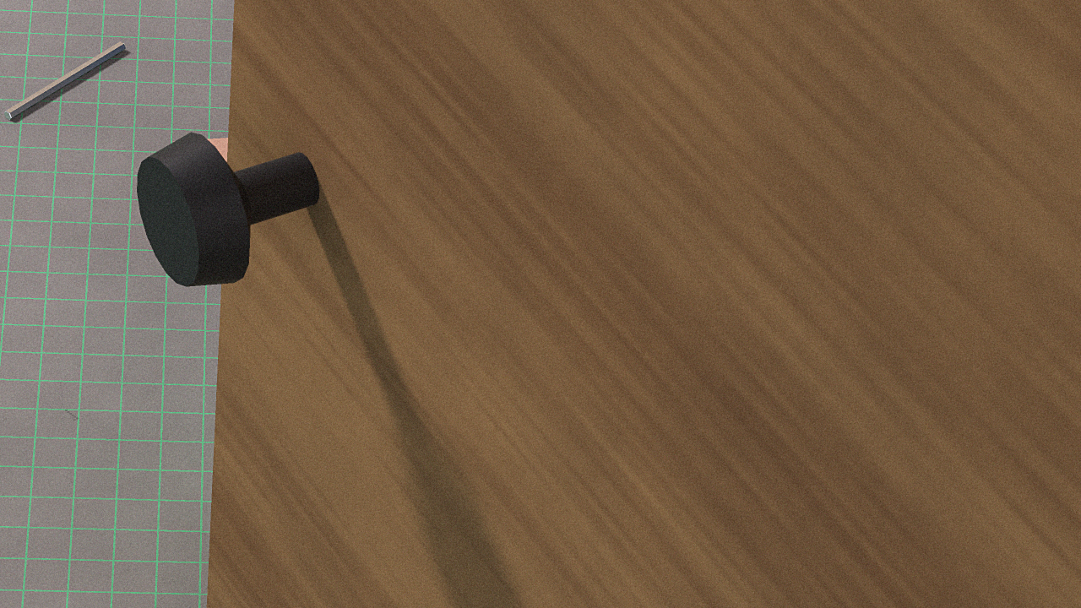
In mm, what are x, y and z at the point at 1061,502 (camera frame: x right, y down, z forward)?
(67, 25, 410)

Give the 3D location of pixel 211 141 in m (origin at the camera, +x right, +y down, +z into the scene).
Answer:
(-0.107, -0.053, 1.043)

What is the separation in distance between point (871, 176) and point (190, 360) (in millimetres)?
586

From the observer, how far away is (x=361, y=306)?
22.70 inches

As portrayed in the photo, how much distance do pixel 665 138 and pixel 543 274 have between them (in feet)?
0.171

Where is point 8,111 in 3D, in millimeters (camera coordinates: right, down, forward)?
(-177, -64, 1067)

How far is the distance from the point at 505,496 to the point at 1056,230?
175 millimetres

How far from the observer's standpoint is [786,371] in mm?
458

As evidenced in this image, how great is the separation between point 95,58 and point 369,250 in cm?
54.5

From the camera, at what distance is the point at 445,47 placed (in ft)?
1.703

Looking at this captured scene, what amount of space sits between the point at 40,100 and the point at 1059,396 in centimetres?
71.5

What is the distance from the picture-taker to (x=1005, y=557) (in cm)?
42.5

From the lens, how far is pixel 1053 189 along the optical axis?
0.392 metres

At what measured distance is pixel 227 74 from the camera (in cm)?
109.9

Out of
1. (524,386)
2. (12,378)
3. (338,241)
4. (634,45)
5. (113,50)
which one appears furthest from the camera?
(113,50)

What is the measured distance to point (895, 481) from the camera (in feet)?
1.451

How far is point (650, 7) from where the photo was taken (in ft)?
1.511

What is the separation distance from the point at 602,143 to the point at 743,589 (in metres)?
0.071

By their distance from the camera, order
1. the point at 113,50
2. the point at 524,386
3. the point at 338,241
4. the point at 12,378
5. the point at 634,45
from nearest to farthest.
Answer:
the point at 634,45 → the point at 524,386 → the point at 338,241 → the point at 12,378 → the point at 113,50

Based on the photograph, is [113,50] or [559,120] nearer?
[559,120]

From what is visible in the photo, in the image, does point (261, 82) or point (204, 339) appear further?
point (204, 339)

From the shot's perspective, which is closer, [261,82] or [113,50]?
[261,82]

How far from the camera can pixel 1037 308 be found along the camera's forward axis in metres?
0.402
